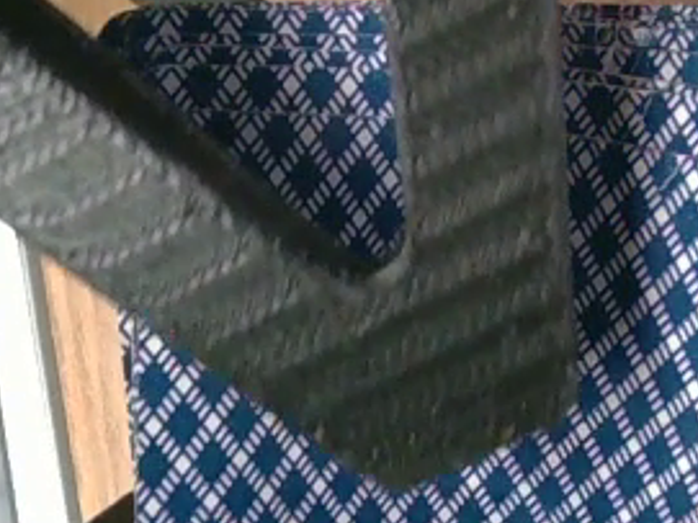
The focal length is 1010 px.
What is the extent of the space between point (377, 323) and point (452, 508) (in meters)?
0.020

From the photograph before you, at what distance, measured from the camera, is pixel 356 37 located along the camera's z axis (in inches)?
2.76

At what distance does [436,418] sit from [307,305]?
0.011 metres

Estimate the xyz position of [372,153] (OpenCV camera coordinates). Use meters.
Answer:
(0.002, -0.008, 0.072)

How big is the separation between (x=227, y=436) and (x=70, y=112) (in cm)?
3.0

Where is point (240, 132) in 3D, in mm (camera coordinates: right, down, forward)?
(-8, -9, 73)

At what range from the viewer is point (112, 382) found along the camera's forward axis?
247mm

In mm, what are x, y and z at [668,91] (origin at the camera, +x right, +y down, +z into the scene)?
(22, -12, 68)

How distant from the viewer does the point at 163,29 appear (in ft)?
0.235

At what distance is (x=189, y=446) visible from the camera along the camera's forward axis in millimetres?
78

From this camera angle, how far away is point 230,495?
0.079m

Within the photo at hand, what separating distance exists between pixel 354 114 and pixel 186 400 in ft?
0.081

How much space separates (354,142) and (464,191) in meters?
0.015

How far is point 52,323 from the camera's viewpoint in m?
0.250

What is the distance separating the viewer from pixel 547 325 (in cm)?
6.2

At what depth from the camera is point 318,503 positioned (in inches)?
3.04

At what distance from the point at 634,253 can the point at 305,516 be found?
0.103 ft

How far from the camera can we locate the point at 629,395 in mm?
71
